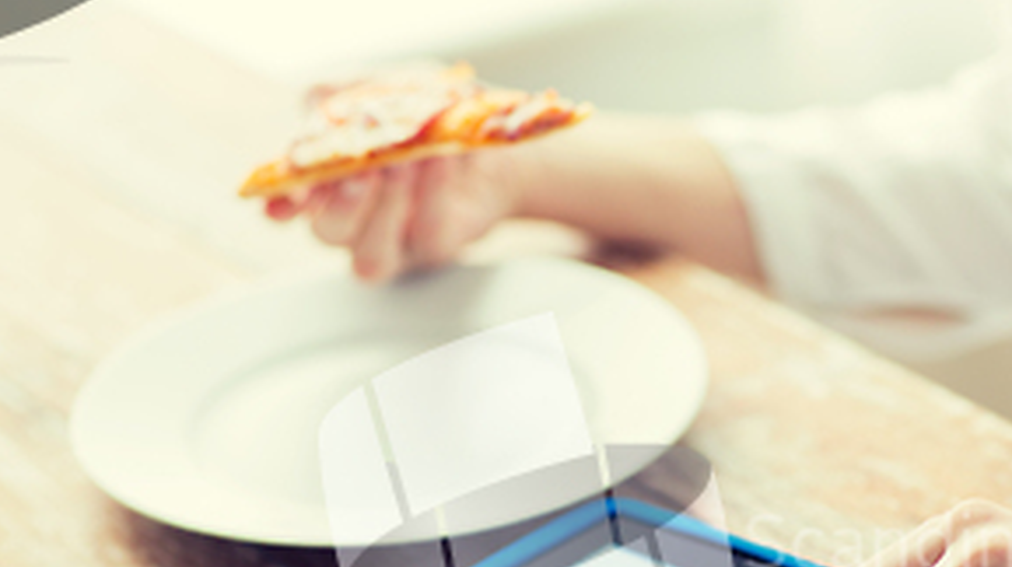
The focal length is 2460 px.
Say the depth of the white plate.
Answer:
100.3 cm
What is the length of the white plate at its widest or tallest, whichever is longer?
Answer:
24.5 cm
